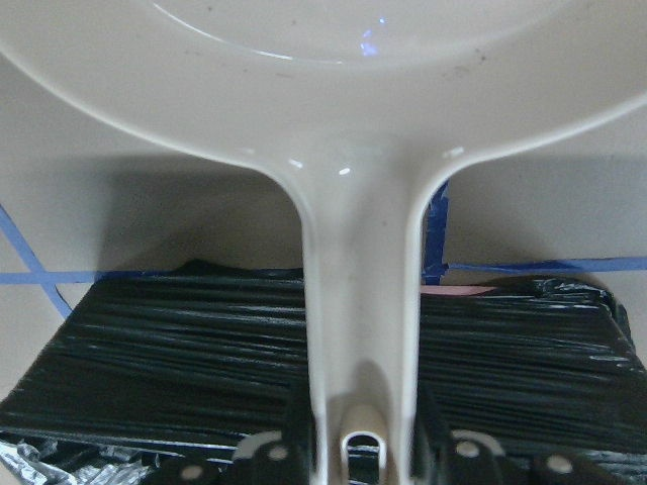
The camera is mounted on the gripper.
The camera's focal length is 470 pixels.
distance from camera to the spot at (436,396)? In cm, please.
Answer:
21.0 cm
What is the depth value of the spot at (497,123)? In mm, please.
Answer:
138 mm
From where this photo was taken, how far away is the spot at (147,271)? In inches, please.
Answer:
10.9 in
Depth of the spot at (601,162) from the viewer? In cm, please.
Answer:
21.4 cm
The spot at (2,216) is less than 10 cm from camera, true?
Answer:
no
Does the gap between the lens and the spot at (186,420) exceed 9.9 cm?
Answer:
yes
